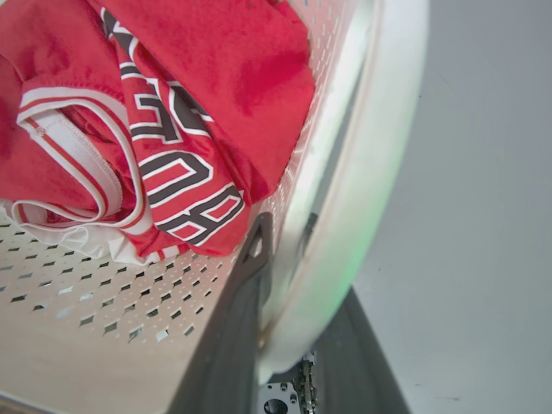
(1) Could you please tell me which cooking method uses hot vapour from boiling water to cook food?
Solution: Steaming
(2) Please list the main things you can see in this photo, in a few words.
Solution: Laundry basket, red clothing, gripper fingers, grey surface
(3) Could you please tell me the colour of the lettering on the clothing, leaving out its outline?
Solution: Dark grey or black
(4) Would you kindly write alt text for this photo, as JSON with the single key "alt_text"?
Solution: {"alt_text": "A robot gripper at the rim of a pale perforated basket holding red clothing with white trim and dark lettering."}
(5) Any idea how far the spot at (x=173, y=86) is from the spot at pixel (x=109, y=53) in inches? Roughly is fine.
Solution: 2
